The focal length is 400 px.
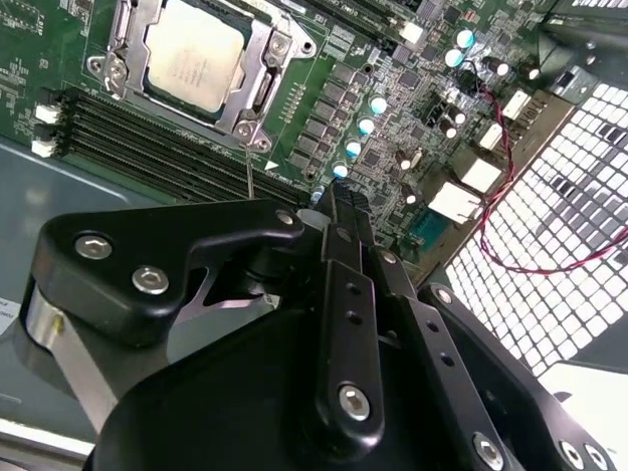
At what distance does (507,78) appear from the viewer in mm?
198

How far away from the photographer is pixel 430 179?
22.5 centimetres

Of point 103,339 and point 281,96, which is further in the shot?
point 281,96

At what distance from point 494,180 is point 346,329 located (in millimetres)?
155

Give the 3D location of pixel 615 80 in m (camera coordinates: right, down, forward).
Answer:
(0.121, -0.062, 0.159)

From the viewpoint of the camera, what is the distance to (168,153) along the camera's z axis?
0.738ft

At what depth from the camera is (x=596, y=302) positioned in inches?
5.00

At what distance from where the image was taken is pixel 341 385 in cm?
6.5

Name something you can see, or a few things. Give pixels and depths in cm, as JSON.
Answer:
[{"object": "cpu", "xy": [198, 51], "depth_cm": 19.1}, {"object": "metal retention bracket", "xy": [118, 41], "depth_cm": 19.1}, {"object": "blue-topped capacitors", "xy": [368, 126], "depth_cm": 20.7}]

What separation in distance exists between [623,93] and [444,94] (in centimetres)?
7.6

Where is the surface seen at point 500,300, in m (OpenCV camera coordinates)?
(0.080, 0.028, 0.169)

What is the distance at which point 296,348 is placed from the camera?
0.078 metres

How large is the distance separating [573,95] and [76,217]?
19.8 centimetres

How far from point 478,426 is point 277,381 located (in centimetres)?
3.5

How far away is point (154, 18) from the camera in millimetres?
184

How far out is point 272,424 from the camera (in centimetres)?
6.2

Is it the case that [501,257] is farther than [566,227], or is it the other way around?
[501,257]

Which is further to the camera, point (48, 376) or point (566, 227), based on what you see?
point (566, 227)
